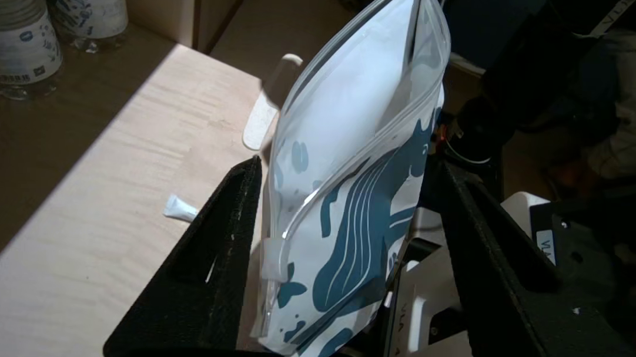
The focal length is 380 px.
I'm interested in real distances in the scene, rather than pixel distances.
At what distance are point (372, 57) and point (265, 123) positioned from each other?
25.9 centimetres

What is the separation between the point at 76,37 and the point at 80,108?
76 millimetres

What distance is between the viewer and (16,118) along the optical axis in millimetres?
341

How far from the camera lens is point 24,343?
0.26m

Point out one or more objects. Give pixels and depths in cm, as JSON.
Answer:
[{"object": "white stick", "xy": [265, 114], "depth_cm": 43.0}]

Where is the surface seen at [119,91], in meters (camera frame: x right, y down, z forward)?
(-0.201, -0.088, 0.390)

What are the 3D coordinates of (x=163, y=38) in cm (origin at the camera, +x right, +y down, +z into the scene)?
(-17.8, -16.2, 44.5)

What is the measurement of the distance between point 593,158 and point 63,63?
1753 mm

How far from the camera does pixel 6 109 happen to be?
0.34 meters

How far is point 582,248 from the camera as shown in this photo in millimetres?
256

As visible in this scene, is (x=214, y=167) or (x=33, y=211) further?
(x=214, y=167)

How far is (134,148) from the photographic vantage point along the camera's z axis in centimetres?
36.1

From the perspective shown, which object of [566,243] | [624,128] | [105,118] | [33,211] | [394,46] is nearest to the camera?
[394,46]

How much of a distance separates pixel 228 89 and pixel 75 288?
0.25 meters

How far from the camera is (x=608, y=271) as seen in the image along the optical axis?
0.25 meters

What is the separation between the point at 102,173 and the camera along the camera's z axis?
0.34 metres

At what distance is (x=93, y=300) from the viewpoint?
28.4cm

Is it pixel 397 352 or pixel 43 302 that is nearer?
pixel 43 302
